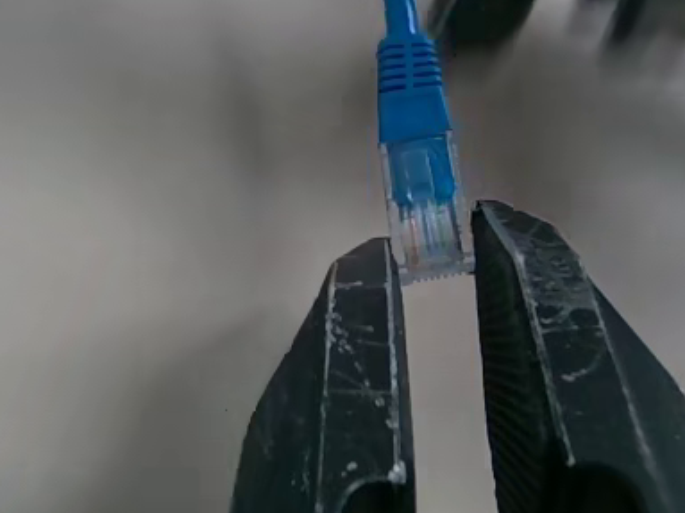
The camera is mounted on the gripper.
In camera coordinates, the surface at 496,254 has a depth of 0.08 meters.
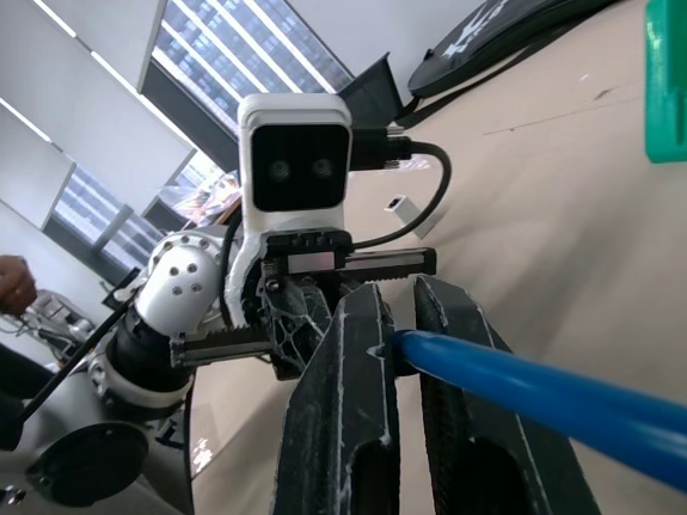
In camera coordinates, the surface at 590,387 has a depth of 0.05 meters.
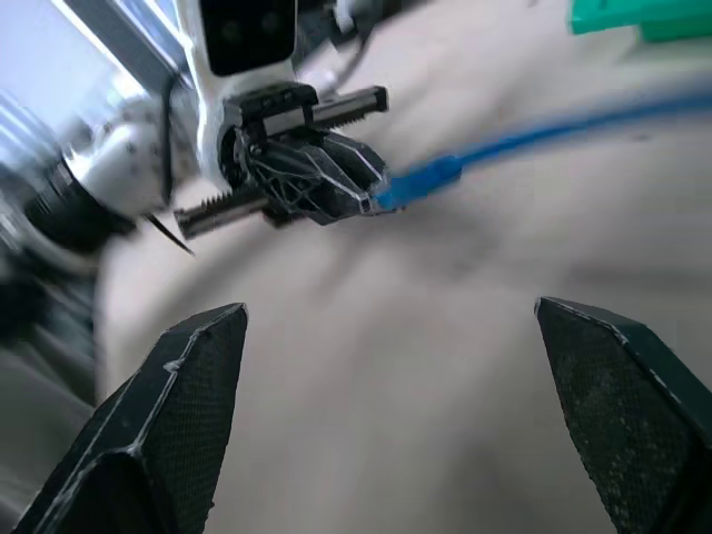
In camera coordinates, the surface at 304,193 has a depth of 0.17 meters.
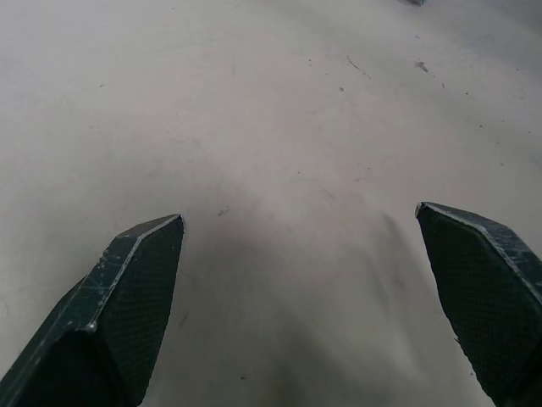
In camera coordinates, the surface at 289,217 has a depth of 0.12 meters.
